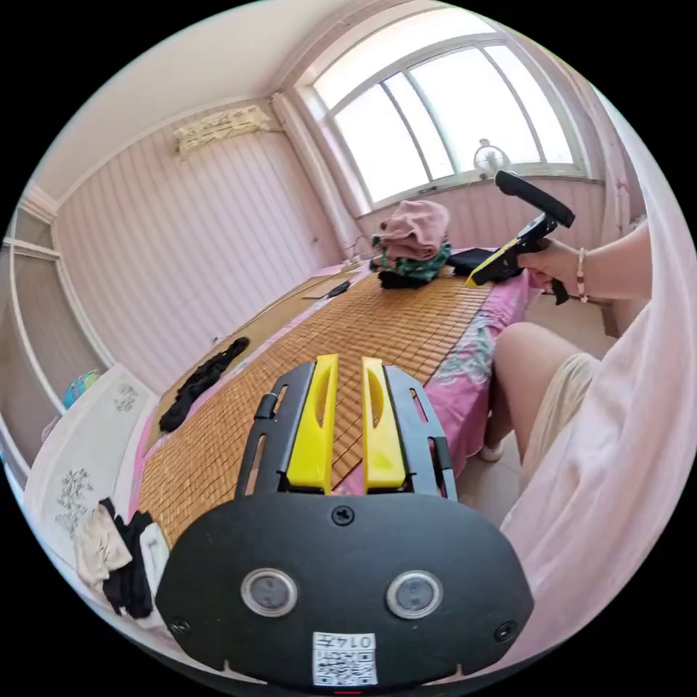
(1) In this picture, how far from the camera is the surface at (183, 311)? (Unit: cm) Leave out the unit.
Solution: 168
(2) How much extra distance from the camera does the long black garment at pixel (203, 381) have compared with the bamboo mat at pixel (364, 320)? (Unit: cm) Leave out the unit.
Solution: 22
(3) I'd like the distance from the camera to the surface at (248, 230). (Unit: cm) Leave out the unit.
Solution: 187
(4) From where this photo was taken, how far away is the surface at (272, 214)? (Unit: cm) Leave out the unit.
Solution: 196
(5) Estimate depth: the surface at (459, 257). (Unit: cm) Leave out the unit.
Solution: 91
(6) How far is the bamboo mat at pixel (364, 320) located from the surface at (388, 178)? (Unit: cm) Leave out the unit.
Solution: 208
(7) I want to know how far the surface at (388, 178) is from the camera. (Unit: cm) Leave out the unit.
Solution: 179
(8) From where this photo was taken, how far away is the surface at (473, 391)? (Unit: cm) Leave out the unit.
Solution: 42
